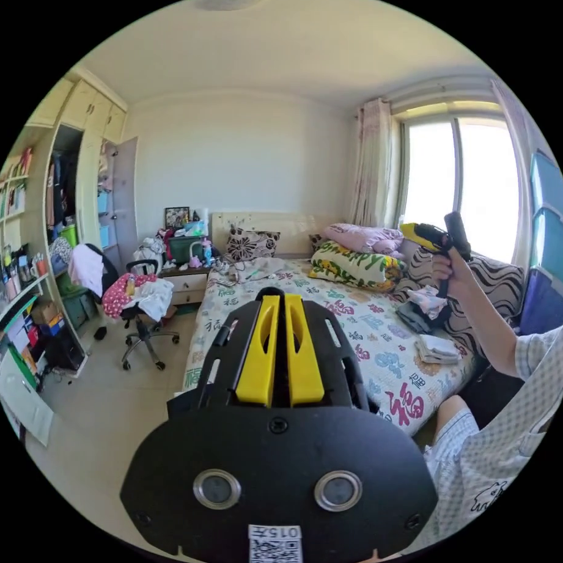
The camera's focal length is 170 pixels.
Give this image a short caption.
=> Handheld gripper in a cluttered bedroom
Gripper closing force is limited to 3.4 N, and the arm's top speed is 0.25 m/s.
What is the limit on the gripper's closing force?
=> 3.4 N
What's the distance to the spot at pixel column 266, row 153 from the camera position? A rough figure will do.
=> 2.1 m
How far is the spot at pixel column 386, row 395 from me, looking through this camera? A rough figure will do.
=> 0.6 m
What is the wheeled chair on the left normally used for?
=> It is for sitting on, usually at a desk.
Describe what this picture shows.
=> A fisheye view of a cluttered bedroom, with a black and yellow gripper in front and a person on the right holding up another black and yellow device.
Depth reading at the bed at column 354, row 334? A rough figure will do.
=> 1.0 m
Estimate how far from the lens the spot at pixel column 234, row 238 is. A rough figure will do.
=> 2.1 m
